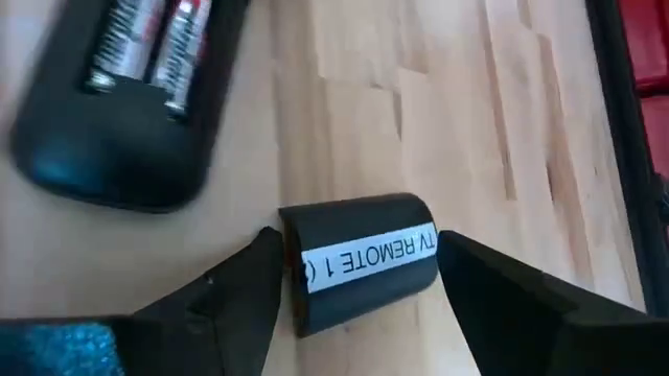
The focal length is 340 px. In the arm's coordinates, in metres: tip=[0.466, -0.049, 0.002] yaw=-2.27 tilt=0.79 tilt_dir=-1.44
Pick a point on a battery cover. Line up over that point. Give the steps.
Battery cover: pixel (360, 260)
Spot straight below the gripper: (364, 246)
Error right in the image ≈ -0.007 m
Error up in the image ≈ -0.004 m
Image right, in the arm's axes = (cos(yaw), sin(yaw)) = (cos(-2.27), sin(-2.27)) = (-0.644, -0.765)
Image up, in the arm's axes = (-sin(yaw), cos(yaw)) = (0.765, -0.644)
Move = error right × image right + error up × image up = -0.007 × (-0.644, -0.765) + (-0.004) × (0.765, -0.644) = (0.001, 0.008) m
Target = tip + move = (0.466, -0.049) + (0.001, 0.008) = (0.467, -0.041) m
Length of the move = √(0.001² + 0.008²) = 0.008 m
Lined up to begin with (within 0.02 m)? 0.008 < 0.02, so yes
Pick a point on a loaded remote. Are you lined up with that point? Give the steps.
Loaded remote: pixel (132, 99)
Spot straight below the gripper: (364, 246)
Error right in the image ≈ -0.068 m
Error up in the image ≈ 0.031 m
Image right, in the arm's axes = (cos(yaw), sin(yaw)) = (cos(-2.27), sin(-2.27)) = (-0.644, -0.765)
Image up, in the arm's axes = (-sin(yaw), cos(yaw)) = (0.765, -0.644)
Move = error right × image right + error up × image up = -0.068 × (-0.644, -0.765) + 0.031 × (0.765, -0.644) = (0.068, 0.032) m
Target = tip + move = (0.466, -0.049) + (0.068, 0.032) = (0.534, -0.017) m
Length of the move = √(0.068² + 0.032²) = 0.075 m
Lined up (within 0.02 m)? 0.075 ≥ 0.02, so no
